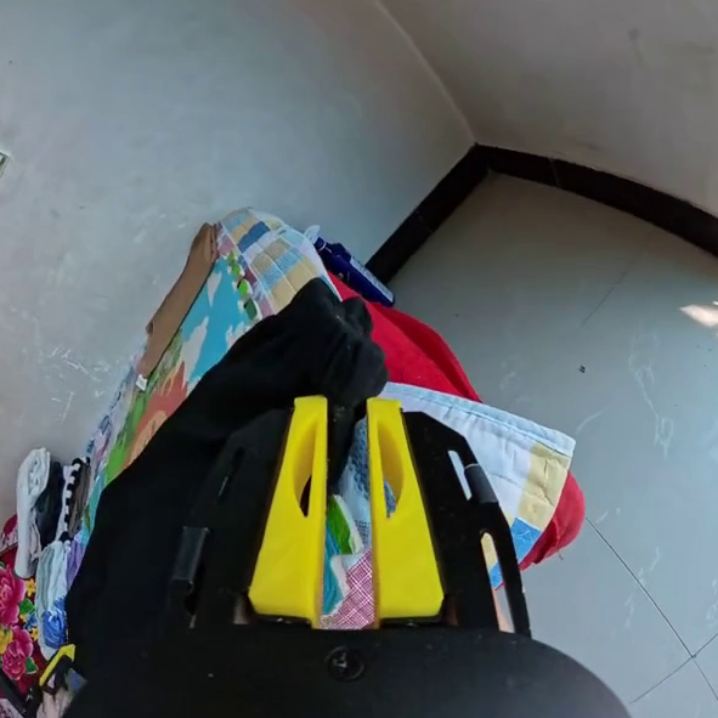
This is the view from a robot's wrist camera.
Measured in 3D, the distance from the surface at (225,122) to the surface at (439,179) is 88.4 cm.
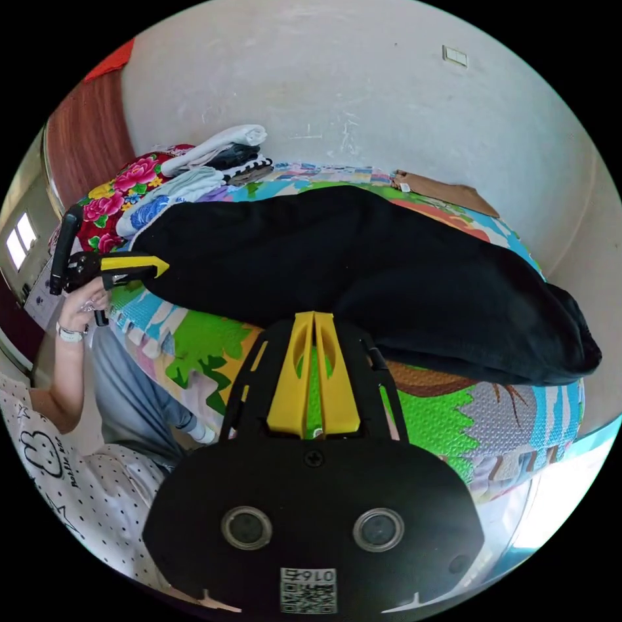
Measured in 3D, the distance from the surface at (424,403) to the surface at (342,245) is 26.1 cm.
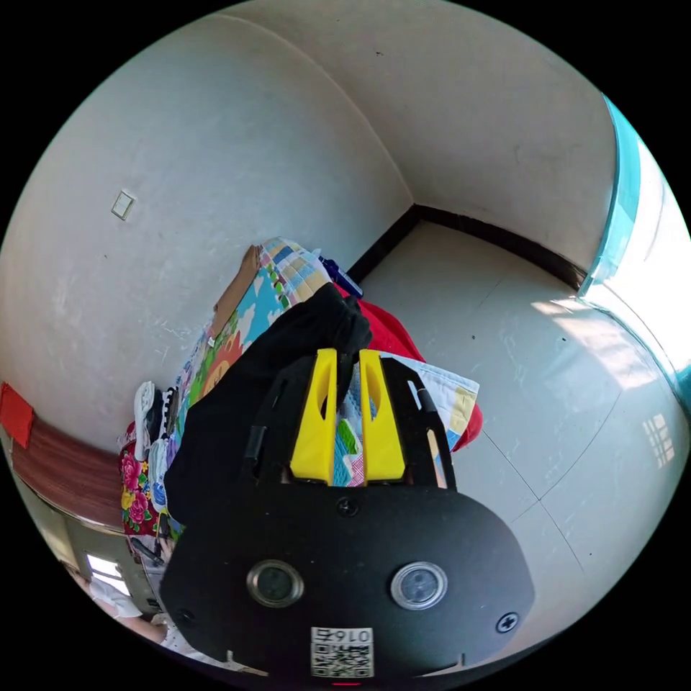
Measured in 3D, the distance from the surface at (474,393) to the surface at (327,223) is 121.6 cm.
